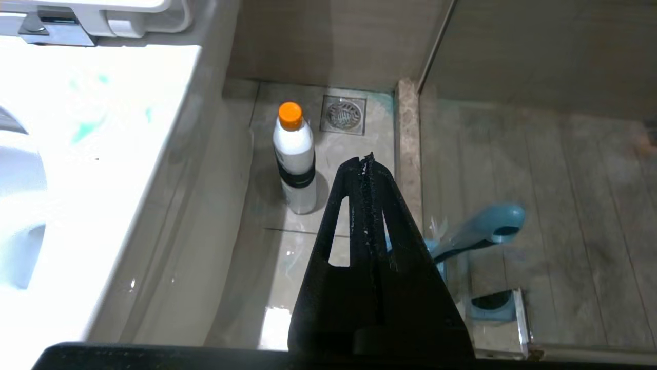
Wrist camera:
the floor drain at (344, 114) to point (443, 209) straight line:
31.4cm
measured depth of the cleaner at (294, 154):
46.8cm
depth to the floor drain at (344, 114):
77.3cm
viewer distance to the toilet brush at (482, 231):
22.4cm
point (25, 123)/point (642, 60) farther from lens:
point (642, 60)
